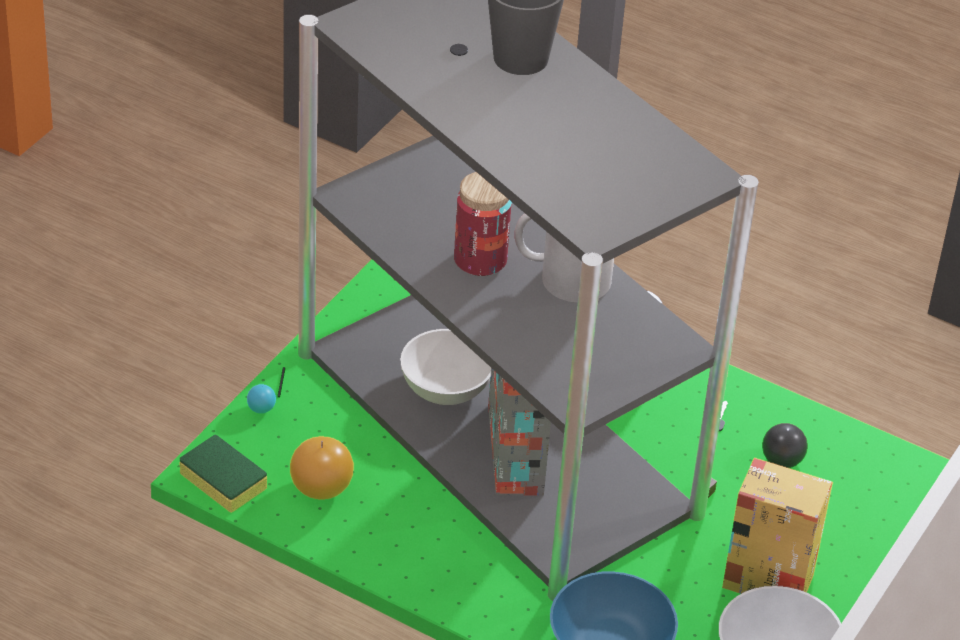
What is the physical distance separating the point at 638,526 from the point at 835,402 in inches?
48.84

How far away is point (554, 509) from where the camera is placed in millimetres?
3147

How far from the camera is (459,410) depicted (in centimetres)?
326.4

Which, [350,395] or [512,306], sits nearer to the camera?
[512,306]

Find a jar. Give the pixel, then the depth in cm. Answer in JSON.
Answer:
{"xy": [481, 227], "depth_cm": 300.7}

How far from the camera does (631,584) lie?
304.3 centimetres

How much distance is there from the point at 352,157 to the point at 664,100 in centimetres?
61.3

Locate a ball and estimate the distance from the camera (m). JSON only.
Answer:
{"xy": [785, 445], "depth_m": 3.199}

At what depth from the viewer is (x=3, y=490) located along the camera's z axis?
406.3 centimetres

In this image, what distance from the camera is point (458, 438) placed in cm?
322.7

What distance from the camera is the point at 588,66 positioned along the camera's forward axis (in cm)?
295.1

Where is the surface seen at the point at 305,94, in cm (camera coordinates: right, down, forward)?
(-20.5, -26.4, 304.8)

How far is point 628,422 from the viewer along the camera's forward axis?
3284 mm

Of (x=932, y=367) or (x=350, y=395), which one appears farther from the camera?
(x=932, y=367)

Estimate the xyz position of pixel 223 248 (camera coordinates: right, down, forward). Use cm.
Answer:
(-44.5, -12.4, 450.8)

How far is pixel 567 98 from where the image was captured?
2906 mm

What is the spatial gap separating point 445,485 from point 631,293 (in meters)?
0.34

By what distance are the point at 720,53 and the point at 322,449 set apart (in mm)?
2092

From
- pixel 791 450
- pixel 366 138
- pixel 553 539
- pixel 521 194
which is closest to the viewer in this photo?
pixel 521 194
